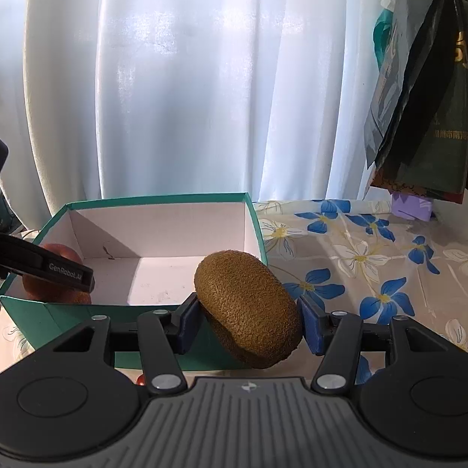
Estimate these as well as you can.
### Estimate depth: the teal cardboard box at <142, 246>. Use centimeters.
41.7 cm

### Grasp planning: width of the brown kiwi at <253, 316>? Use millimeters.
37 mm

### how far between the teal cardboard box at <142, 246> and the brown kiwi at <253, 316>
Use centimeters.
35.0 cm

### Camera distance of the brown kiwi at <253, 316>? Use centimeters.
11.0 cm

